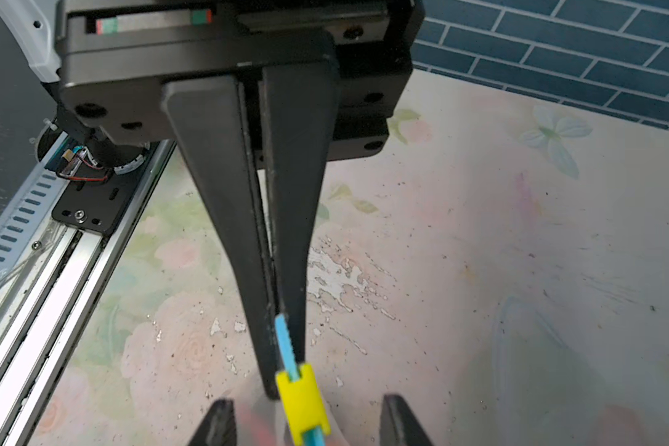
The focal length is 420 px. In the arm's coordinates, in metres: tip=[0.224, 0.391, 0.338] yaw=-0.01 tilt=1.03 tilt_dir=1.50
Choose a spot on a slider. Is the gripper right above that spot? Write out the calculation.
Slider: pixel (303, 408)
Going straight down, the gripper lands at: (296, 418)
Gap right in the picture ≈ 0.001 m
Gap up in the picture ≈ 0.001 m
Picture right, in the arm's axes = (cos(yaw), sin(yaw)) = (cos(-0.01), sin(-0.01)) = (1.000, -0.010)
Picture up, in the arm's axes = (-sin(yaw), cos(yaw)) = (0.010, 1.000)
Move = gap right * picture right + gap up * picture up = 0.001 * (1.000, -0.010) + 0.001 * (0.010, 1.000) = (0.001, 0.001) m
Target = tip + move = (0.224, 0.391) + (0.001, 0.001) = (0.225, 0.392) m
Length of the move = sqrt(0.001^2 + 0.001^2) = 0.001 m
Lined up (within 0.02 m)? 0.001 < 0.02, so yes
